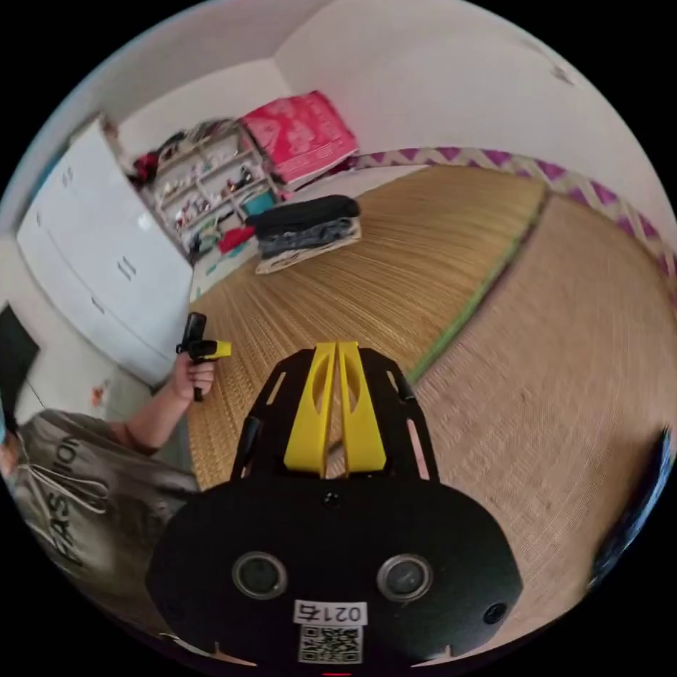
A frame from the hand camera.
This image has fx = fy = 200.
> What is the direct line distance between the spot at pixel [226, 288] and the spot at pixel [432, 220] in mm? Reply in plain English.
The distance is about 1093 millimeters.
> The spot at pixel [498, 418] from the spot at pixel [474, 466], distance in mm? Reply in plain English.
About 94 millimeters apart.
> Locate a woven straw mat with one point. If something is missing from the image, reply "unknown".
[423, 265]
